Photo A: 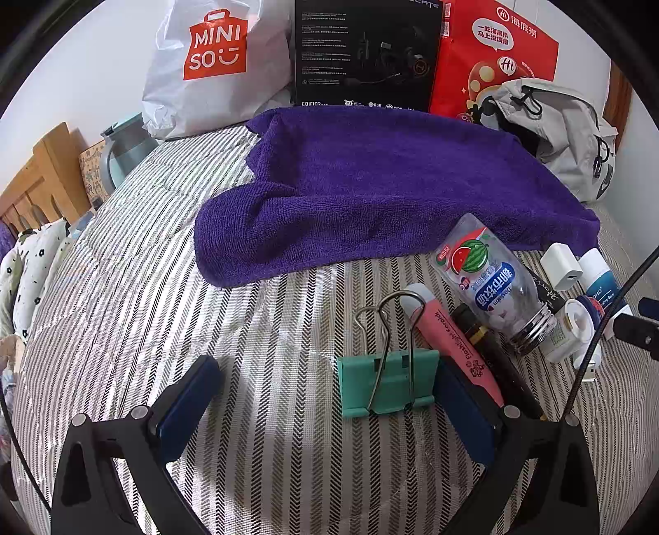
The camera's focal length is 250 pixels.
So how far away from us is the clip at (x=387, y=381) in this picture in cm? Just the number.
9.4
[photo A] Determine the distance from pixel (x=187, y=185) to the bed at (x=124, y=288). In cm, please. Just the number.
12.6
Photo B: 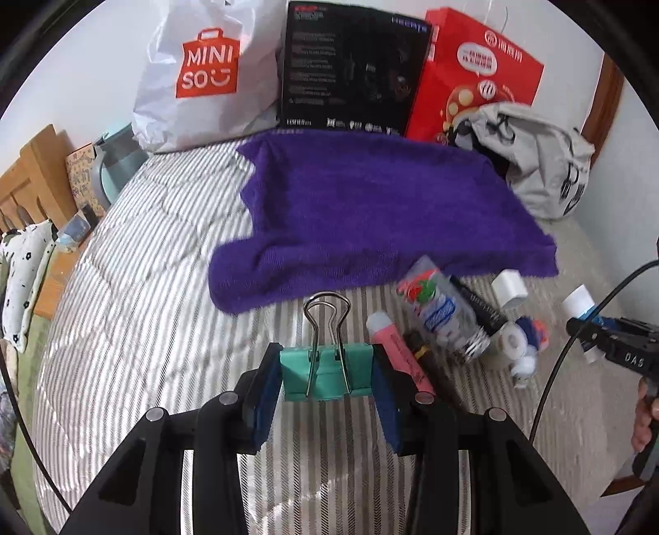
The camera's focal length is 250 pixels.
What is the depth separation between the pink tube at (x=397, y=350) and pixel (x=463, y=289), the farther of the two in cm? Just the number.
3.9
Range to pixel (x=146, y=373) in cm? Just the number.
14.1
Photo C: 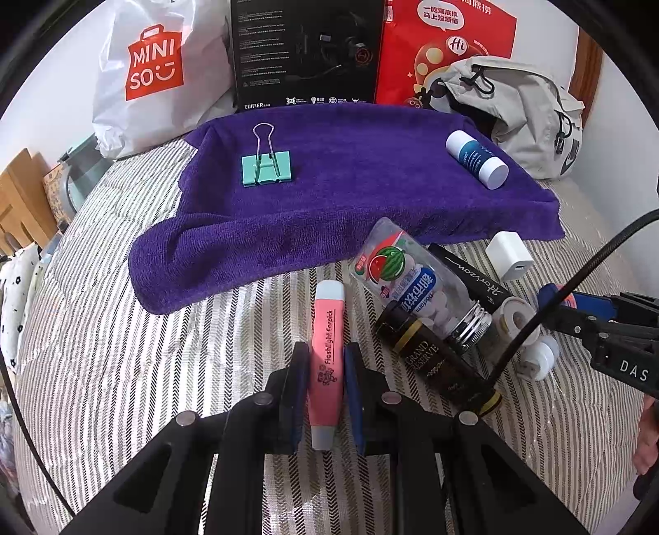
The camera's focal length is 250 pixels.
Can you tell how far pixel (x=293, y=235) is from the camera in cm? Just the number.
13.4
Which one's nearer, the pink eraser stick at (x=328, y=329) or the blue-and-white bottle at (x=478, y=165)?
pink eraser stick
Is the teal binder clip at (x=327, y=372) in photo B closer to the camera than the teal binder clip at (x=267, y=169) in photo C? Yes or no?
yes
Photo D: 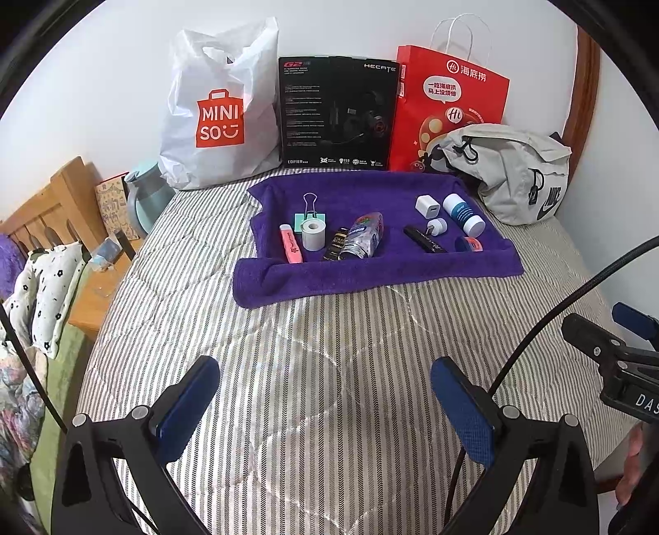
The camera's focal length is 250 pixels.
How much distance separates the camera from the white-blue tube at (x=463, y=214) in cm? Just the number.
33.2
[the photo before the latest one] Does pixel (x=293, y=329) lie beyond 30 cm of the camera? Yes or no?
no
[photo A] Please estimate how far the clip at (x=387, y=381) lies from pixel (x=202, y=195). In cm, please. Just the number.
20.7
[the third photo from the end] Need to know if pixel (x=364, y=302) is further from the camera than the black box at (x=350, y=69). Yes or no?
no
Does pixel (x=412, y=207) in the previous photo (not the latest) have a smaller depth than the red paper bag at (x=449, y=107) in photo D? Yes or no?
yes
